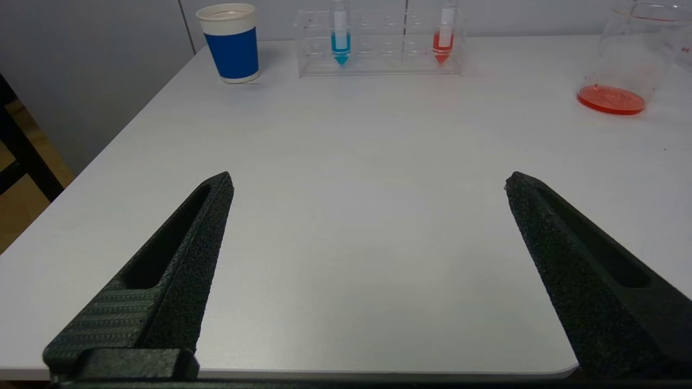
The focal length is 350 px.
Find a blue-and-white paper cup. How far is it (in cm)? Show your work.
Position in the image: (227, 19)
Edge pixels: (208, 45), (257, 42)
Size in the image = sqrt((257 - 208)**2 + (45 - 42)**2) = 49 px
Actual size ~ 6.5 cm
Depth = focal length * actual size / size in the image = 350 * 6.5 / 49 = 46.4 cm
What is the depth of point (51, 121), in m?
0.805
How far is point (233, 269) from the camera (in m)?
0.257
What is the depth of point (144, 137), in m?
0.403
